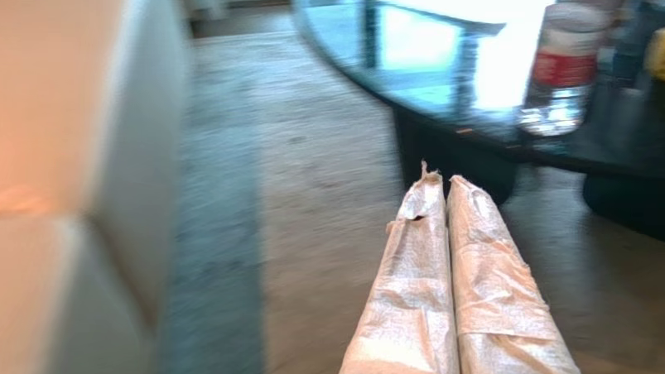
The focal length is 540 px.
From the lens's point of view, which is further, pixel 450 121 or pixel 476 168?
pixel 476 168

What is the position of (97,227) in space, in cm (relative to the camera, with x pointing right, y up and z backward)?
(-23.5, -4.2, -56.8)

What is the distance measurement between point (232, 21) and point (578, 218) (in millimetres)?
1285

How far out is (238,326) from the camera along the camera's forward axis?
925mm

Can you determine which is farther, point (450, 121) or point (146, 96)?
point (146, 96)

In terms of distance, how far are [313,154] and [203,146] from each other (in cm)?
26.9

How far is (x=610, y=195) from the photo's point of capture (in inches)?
40.11

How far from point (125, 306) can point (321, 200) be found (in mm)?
588

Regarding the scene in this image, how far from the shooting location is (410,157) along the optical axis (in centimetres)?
91.3

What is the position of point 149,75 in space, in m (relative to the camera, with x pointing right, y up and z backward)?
(-0.272, 0.166, -0.856)

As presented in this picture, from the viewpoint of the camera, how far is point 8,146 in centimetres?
60.8

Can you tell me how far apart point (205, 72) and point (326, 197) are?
25.82 inches

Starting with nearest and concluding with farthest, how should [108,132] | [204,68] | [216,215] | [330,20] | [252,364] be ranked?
[108,132]
[330,20]
[252,364]
[216,215]
[204,68]

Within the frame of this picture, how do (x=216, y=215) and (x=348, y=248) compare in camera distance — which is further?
(x=216, y=215)

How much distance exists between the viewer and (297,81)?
1.533 m

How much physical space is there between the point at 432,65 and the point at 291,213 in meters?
0.540

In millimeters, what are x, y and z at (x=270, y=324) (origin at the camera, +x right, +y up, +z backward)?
(-104, -236, -921)

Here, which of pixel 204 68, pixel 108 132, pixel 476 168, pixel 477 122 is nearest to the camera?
pixel 477 122

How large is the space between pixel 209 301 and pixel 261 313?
9.9cm

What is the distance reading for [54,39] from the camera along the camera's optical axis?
770 mm

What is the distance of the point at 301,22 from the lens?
2.621 feet

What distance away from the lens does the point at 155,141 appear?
81.4 centimetres

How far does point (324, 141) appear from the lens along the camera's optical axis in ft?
4.304
